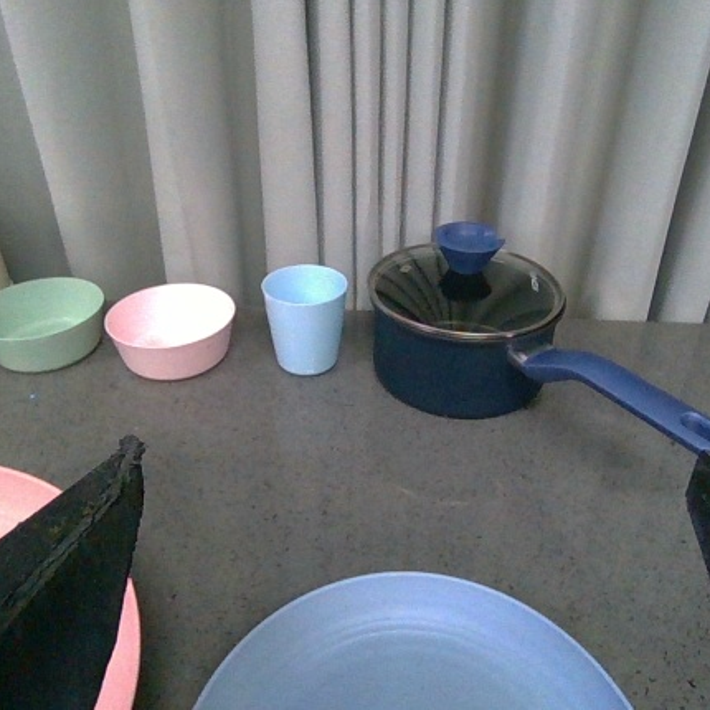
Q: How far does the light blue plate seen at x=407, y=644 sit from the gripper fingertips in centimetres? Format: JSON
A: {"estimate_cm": 30.5}
